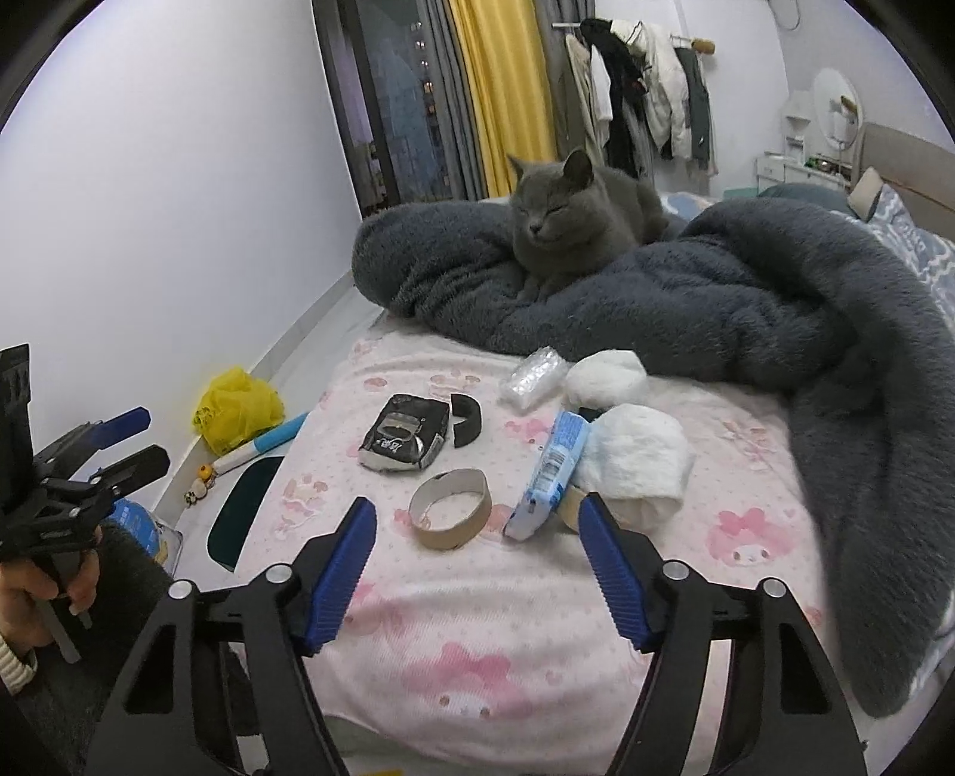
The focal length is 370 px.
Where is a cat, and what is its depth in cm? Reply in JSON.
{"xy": [578, 213], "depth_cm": 31.8}
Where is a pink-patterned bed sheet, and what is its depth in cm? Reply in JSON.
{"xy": [485, 653], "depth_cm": 16.2}
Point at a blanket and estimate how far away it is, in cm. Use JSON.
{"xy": [770, 295], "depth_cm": 26.0}
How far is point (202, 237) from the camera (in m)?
0.970
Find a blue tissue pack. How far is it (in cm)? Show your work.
Position in the image: (568, 434)
Edges: (520, 540), (578, 415)
Span in the image = √((578 − 520)² + (540 − 415)²) = 138 px
Physical span ≈ 8.4 cm
Depth = focal length × physical span / span in the image = 370 × 8.4 / 138 = 22.5 cm
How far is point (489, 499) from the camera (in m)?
0.229
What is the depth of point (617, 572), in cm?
7.9
